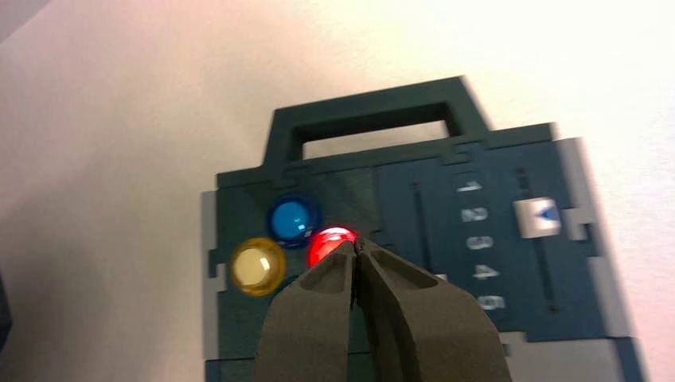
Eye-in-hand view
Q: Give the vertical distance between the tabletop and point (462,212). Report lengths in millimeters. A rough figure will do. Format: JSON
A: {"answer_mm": 86}
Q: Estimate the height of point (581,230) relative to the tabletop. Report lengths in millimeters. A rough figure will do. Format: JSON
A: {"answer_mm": 86}
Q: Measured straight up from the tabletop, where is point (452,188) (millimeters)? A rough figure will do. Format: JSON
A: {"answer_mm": 86}
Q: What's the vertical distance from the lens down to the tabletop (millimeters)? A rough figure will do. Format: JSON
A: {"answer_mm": 274}
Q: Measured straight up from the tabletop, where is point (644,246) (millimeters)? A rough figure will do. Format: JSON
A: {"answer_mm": 0}
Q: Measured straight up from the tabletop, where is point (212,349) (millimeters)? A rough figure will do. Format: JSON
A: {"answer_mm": 86}
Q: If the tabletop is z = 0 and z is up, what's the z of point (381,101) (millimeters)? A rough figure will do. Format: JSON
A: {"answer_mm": 86}
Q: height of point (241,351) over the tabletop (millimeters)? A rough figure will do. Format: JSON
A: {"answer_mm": 86}
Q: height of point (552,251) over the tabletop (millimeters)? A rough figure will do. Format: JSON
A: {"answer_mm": 86}
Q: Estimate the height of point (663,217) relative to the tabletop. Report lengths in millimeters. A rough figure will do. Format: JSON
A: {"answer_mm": 0}
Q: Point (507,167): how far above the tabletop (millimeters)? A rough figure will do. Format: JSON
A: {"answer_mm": 86}
